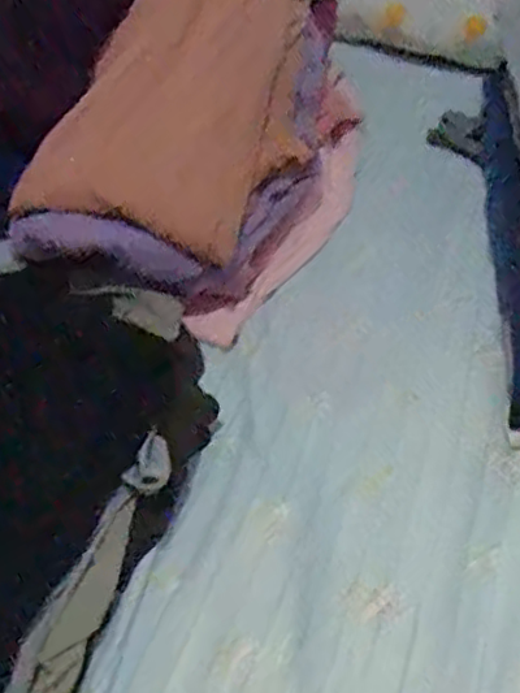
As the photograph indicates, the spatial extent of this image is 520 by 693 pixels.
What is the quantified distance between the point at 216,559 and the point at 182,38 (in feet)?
1.46

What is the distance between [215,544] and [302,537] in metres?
0.06

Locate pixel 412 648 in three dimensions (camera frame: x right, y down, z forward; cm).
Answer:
(9.2, 18.1, 46.4)

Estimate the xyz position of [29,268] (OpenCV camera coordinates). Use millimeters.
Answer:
(-175, -59, 576)

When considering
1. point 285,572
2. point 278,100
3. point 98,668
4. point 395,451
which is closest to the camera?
point 98,668

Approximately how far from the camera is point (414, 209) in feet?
2.44

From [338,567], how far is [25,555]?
19.5cm

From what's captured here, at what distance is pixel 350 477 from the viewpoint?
1.780 ft

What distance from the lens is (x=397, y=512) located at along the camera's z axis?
1.722ft

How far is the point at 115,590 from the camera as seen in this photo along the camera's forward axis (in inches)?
18.24

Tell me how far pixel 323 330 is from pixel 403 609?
23.7cm

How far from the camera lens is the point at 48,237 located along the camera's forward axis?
0.57m

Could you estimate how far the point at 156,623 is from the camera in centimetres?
46.3

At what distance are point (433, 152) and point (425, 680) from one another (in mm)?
537

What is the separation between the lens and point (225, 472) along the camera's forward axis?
537 mm

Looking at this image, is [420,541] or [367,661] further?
[420,541]

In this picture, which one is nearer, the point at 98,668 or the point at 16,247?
the point at 98,668

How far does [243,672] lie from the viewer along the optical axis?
1.471 feet

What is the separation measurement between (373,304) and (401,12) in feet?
1.45

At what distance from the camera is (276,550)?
500 mm

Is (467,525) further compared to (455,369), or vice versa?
(455,369)

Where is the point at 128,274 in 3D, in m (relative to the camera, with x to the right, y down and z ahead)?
(-0.103, -0.056, 0.594)

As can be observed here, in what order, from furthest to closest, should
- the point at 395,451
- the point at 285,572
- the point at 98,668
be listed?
the point at 395,451
the point at 285,572
the point at 98,668
